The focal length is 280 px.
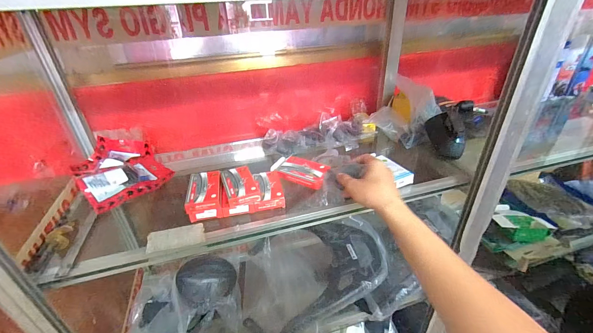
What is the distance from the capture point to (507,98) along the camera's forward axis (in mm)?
442

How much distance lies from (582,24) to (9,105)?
5.176 ft

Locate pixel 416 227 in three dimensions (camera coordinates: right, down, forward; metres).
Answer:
(0.158, 0.081, 0.367)

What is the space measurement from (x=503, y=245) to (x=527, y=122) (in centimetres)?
53.4

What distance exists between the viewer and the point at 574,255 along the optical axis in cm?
113.5

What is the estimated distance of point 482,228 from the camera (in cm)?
57.5

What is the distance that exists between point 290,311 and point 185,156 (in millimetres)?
481

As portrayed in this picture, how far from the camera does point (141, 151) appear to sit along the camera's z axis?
0.676m

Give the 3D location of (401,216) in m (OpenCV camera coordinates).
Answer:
(0.145, 0.069, 0.383)

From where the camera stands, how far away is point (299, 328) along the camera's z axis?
0.632 metres

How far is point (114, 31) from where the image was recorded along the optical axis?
0.567 m

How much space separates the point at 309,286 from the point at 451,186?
41.9 cm

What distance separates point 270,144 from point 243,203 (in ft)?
0.737

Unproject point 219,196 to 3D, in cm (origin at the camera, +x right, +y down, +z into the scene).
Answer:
(-13.6, 5.4, 48.9)

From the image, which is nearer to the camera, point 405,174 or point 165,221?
point 405,174

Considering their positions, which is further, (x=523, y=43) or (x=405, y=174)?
(x=405, y=174)

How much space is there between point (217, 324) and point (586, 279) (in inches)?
56.50

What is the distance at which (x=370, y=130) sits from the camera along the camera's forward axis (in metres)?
0.747

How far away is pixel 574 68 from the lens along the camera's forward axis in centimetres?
87.4

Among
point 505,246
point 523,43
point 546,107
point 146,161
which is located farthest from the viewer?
point 546,107

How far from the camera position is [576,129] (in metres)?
1.026

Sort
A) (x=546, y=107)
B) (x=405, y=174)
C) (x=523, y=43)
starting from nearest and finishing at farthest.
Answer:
(x=523, y=43), (x=405, y=174), (x=546, y=107)

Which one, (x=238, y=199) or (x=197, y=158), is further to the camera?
(x=197, y=158)
